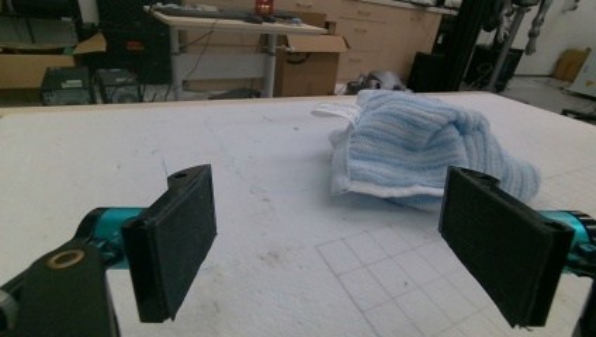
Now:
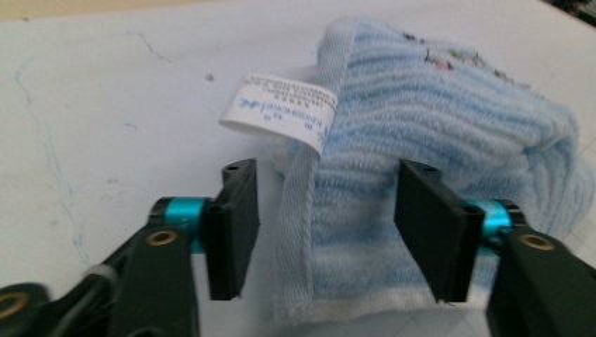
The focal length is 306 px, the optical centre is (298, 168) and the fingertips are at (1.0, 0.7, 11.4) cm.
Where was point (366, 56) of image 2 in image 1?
[375, 95]
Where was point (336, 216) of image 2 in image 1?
[361, 146]
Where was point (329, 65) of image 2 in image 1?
[359, 101]
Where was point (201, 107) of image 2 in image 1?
[291, 138]
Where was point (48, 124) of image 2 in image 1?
[220, 137]
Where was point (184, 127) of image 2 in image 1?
[283, 144]
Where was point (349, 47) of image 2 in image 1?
[369, 96]
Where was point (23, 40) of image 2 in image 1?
[204, 111]
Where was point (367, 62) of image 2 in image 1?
[376, 97]
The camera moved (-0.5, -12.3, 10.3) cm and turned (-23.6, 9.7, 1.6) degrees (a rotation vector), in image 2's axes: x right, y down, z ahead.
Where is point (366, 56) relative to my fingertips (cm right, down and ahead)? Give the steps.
Same point in image 1: (375, 95)
Lens distortion: small
With the camera's turn undone = (375, 95) rotated by (23.6, -9.7, -1.6) degrees = (327, -60)
Shift in y = -60 - 56 = -116 px
Pixels from centre = -60 - 168 = -228 px
Depth = (focal length · move down - pixels from centre · move ahead) / shift = (306 · (-12.3) - (-228) · 10.3) / (-116) = (-3763.8 - (-2348.4)) / (-116) = -1415.4 / (-116) = 12.2 cm
Right of the camera = (x - centre x) · depth / focal length = (366 - 298) · 12.2 / 306 = 2.7 cm
Down from the camera = (y - centre y) · depth / focal length = (56 - 168) · 12.2 / 306 = -4.5 cm
Offset = (right, down, depth) - fingertips = (2.7, -4.5, 12.2) - (1.0, 0.7, 11.4) = (1.7, -5.2, 0.8) cm
Between the fingers? no
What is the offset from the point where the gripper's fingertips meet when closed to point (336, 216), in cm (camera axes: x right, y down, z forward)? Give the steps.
Same point in image 1: (361, 146)
Lens distortion: small
With the camera's turn undone = (361, 146) rotated by (23.6, -9.7, -1.6) degrees = (309, 8)
Shift in y = 8 - 216 = -208 px
Pixels from centre = 8 - 168 = -160 px
Depth = (focal length · move down - pixels from centre · move ahead) / shift = (306 · (-12.3) - (-160) · 10.3) / (-208) = (-3763.8 - (-1648)) / (-208) = -2115.8 / (-208) = 10.2 cm
Right of the camera = (x - centre x) · depth / focal length = (336 - 298) · 10.2 / 306 = 1.3 cm
Down from the camera = (y - centre y) · depth / focal length = (216 - 168) · 10.2 / 306 = 1.6 cm
Offset = (right, down, depth) - fingertips = (1.3, 1.6, 10.2) - (1.0, 0.7, 11.4) = (0.3, 0.9, -1.2) cm
Between the fingers? yes
